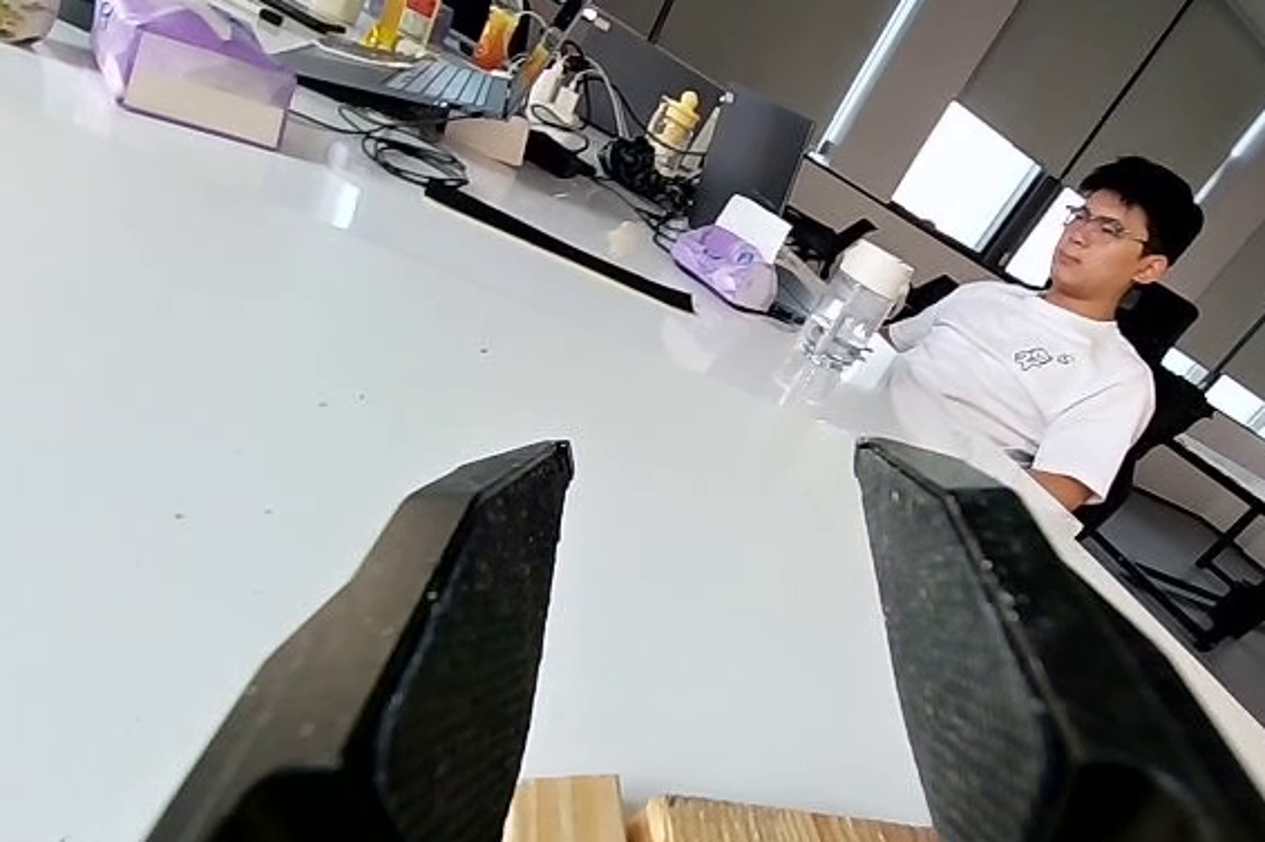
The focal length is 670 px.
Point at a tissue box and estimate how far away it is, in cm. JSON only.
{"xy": [184, 70], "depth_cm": 44.4}
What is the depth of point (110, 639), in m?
0.175
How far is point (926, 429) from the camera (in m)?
0.835
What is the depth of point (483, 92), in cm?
80.4
